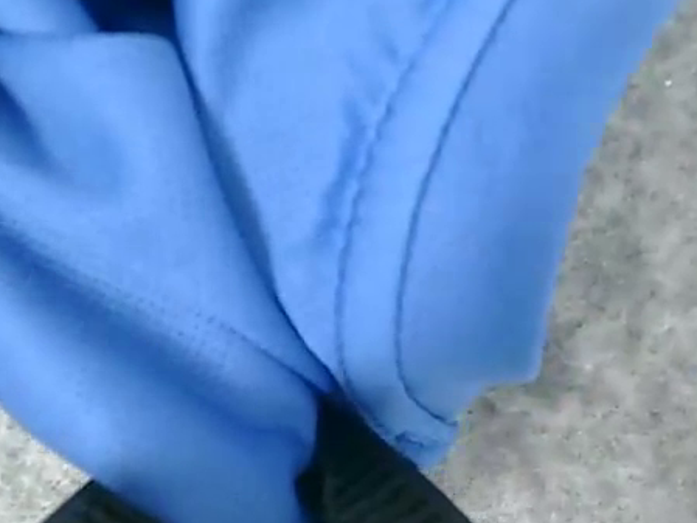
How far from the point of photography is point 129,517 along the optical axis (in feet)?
0.303

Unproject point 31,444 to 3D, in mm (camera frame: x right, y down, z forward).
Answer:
(-63, 36, 135)

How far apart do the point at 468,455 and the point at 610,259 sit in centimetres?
4.9

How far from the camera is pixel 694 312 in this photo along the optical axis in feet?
0.474

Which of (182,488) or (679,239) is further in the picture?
(679,239)

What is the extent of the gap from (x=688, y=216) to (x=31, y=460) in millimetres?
137

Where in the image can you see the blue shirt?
(275, 128)

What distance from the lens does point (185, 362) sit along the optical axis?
0.333 ft

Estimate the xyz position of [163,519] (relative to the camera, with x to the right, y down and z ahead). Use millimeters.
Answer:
(-26, 36, 95)

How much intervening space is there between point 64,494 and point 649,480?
123mm

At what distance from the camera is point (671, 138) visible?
13.6 centimetres

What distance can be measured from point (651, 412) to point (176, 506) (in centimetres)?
10.2

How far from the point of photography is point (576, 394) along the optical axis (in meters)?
0.146

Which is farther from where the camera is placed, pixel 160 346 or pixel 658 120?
pixel 658 120

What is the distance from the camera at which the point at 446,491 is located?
14.7 centimetres

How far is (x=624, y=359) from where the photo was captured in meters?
0.145

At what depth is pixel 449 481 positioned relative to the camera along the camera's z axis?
0.482 feet
